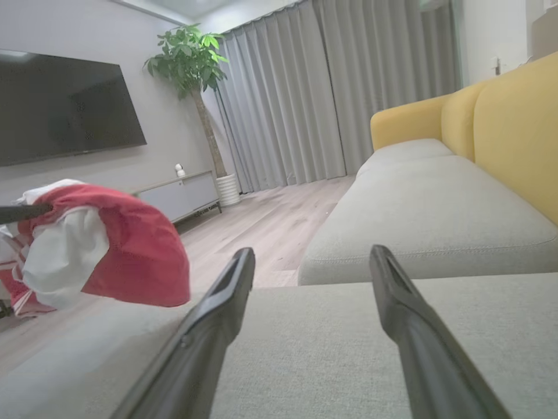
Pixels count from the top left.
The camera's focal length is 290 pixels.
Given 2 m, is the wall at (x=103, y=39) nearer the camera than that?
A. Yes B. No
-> B.
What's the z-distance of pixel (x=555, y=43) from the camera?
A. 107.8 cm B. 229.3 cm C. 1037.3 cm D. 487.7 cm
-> A.
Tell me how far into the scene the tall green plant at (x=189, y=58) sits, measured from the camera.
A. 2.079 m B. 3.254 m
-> B.
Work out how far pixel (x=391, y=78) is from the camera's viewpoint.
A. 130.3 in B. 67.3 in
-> A.
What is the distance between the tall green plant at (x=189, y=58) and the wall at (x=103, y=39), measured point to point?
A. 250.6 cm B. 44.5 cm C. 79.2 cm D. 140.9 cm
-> C.
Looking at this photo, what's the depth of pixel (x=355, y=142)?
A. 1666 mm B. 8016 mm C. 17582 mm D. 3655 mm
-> D.
